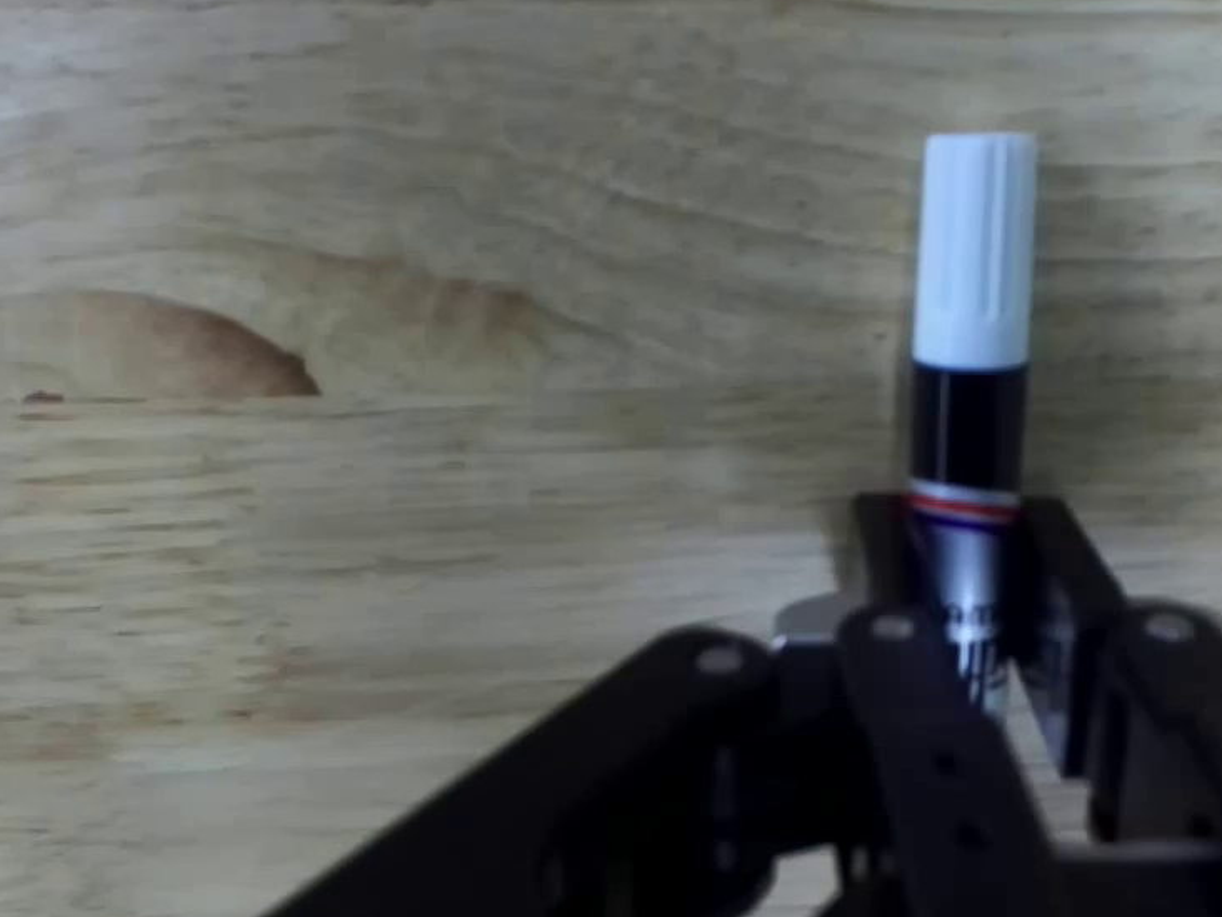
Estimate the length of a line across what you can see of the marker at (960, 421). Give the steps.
Physical size ≈ 1.4 cm
Endpoints: (911, 418), (1022, 425)
Size in pixels = √((1022 − 911)² + (425 − 418)²) = 111 px
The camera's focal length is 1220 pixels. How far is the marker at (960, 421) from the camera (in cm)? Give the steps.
Distance = focal length × physical size / size in pixels = 1220 × 1.4 / 111 = 15.4 cm
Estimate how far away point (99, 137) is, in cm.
15.8
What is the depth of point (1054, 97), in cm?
15.7
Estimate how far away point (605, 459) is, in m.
0.172
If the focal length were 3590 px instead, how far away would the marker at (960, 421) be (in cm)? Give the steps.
Distance = focal length × physical size / size in pixels = 3590 × 1.4 / 111 = 45.3 cm
